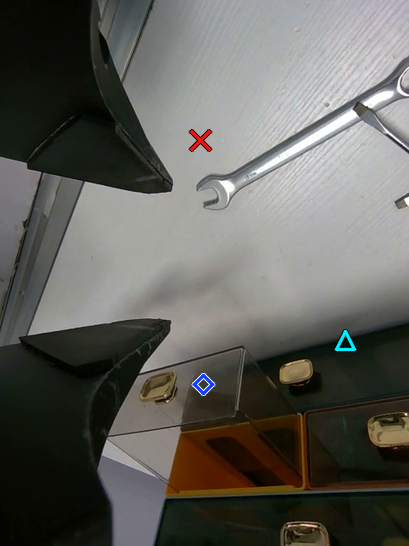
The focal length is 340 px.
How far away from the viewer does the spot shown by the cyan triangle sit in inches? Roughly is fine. 15 inches
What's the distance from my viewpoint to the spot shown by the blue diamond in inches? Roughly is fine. 11 inches
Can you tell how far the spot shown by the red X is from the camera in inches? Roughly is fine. 11 inches
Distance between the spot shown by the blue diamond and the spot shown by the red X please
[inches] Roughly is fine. 8 inches
